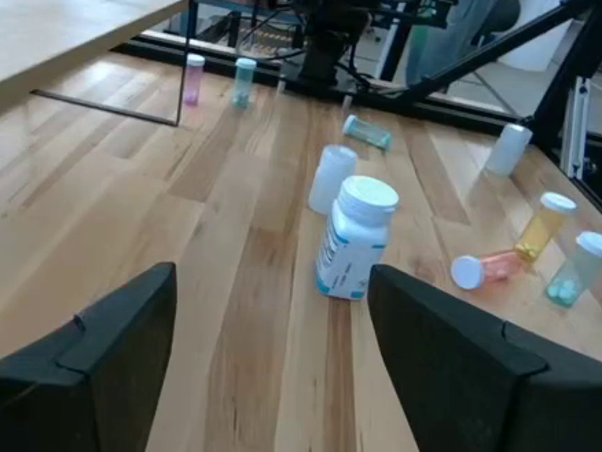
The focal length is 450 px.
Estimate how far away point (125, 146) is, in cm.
47.5
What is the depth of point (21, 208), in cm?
36.0
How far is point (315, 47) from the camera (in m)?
0.694
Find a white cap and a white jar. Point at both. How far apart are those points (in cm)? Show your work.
White cap: pixel (593, 241), depth ≈ 34.5 cm
White jar: pixel (358, 224), depth ≈ 30.0 cm
Offset in the image plane ≈ 19.8 cm
Depth offset = 34.5 - 30.0 = 4.5 cm
Total distance = √(offset in the image plane² + depth offset²) = √(19.8² + 4.5²) = 20.3 cm
